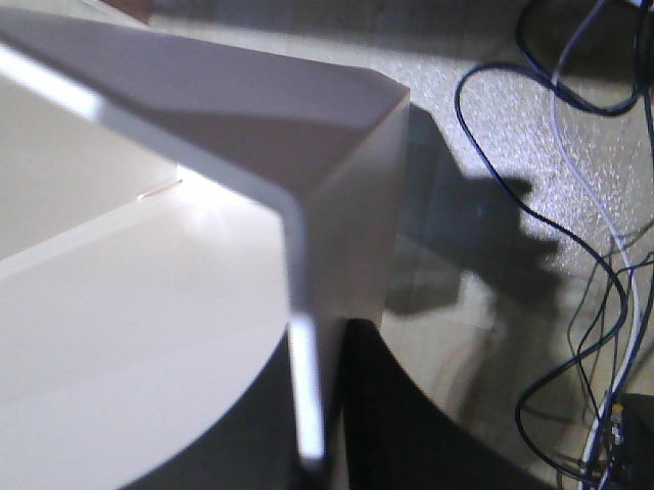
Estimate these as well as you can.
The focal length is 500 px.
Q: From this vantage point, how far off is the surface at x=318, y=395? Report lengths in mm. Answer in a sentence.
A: The scene depth at the surface at x=318, y=395 is 85mm.
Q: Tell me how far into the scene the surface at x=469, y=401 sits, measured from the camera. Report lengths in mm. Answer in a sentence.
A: The camera is separated from the surface at x=469, y=401 by 780mm.
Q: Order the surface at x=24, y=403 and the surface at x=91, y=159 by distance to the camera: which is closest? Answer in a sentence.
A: Looking at the surface at x=24, y=403 and the surface at x=91, y=159, what sits nearer the lens is the surface at x=24, y=403.
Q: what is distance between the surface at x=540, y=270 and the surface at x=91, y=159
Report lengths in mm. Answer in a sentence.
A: The vector from the surface at x=540, y=270 to the surface at x=91, y=159 has a length of 608mm.
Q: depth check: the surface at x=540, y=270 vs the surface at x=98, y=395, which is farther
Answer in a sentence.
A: Depth comparison of the surface at x=540, y=270 and the surface at x=98, y=395: the farther is the surface at x=540, y=270.
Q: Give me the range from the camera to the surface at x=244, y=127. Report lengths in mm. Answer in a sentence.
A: The image puts the surface at x=244, y=127 at a depth of 124mm.
